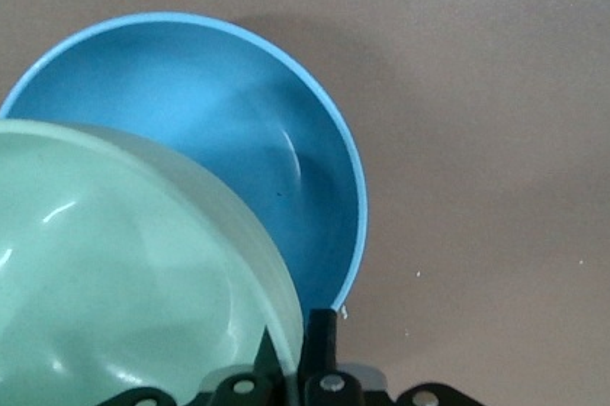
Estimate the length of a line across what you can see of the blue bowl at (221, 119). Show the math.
Physical span ≈ 12.1 cm
Edge pixels: (68, 37), (366, 229)
Apparent span = √((366 - 68)² + (229 - 37)²) = 354 px
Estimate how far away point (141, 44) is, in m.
0.202
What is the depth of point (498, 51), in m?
0.233
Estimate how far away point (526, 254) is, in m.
0.247
